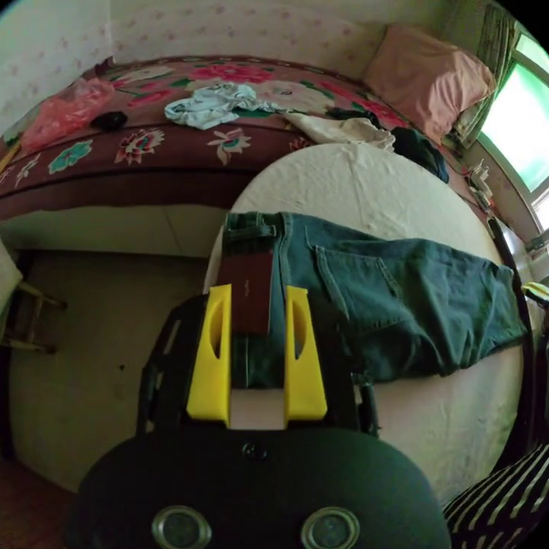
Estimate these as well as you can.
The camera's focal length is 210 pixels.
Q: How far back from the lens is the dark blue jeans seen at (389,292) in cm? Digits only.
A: 36
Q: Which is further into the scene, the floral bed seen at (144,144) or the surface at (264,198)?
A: floral bed seen at (144,144)
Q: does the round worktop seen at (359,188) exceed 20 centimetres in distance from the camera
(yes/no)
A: yes
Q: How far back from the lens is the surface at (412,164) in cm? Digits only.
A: 71
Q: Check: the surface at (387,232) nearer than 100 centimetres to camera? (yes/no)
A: yes
